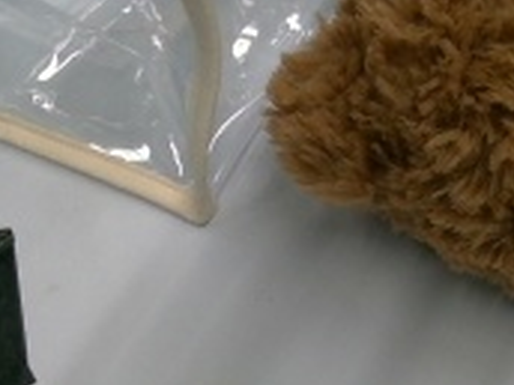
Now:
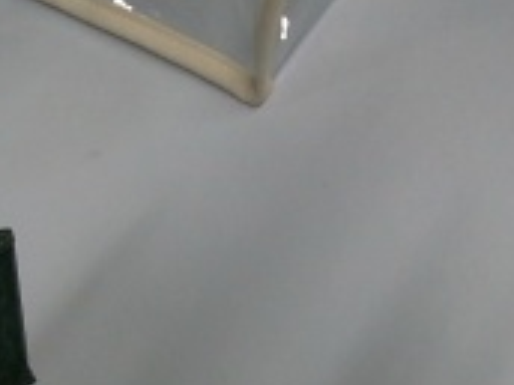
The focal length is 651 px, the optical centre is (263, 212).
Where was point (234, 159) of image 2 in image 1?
[182, 282]
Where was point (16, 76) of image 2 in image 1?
out of view
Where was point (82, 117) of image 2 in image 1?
[39, 253]
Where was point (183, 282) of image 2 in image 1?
out of view
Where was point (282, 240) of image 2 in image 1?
[230, 360]
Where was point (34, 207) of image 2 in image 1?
out of view
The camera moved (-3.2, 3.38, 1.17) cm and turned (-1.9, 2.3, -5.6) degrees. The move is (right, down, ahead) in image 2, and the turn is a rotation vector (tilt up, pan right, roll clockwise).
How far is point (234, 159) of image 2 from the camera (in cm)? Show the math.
Match in image 1: (182, 282)
Lens distortion: small
With the camera's turn undone = (182, 282) rotated by (1.9, -2.3, 5.6) degrees = (150, 251)
Shift in y = 251 - 159 = 92 px
Pixels from centre = 251 - 212 = 39 px
Depth = (focal length × move down - pixels from centre × move ahead) / shift = (651 × 3.38 - 39 × 1.17) / 92 = (2200.38 - 45.63) / 92 = 2154.75 / 92 = 23.4 cm
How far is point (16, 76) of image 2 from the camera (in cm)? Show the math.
Match in image 1: out of view, so can't triangulate
Estimated depth ≈ 24.9 cm
